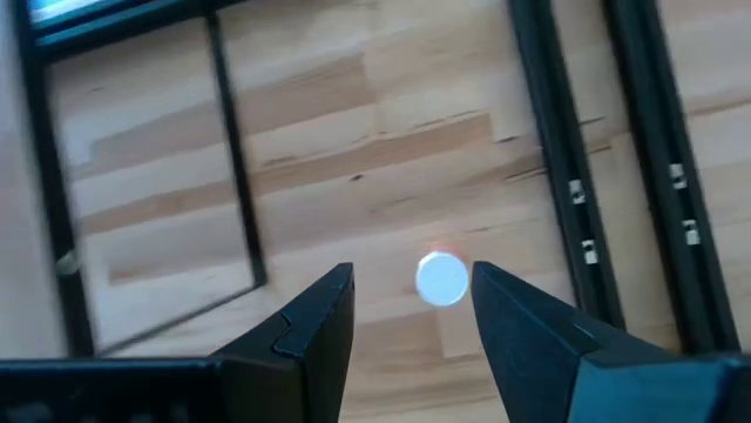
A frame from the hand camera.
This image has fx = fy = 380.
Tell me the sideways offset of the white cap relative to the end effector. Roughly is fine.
2 centimeters to the right

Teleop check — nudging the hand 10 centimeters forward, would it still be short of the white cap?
no

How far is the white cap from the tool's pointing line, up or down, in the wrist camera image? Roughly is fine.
4 centimeters down

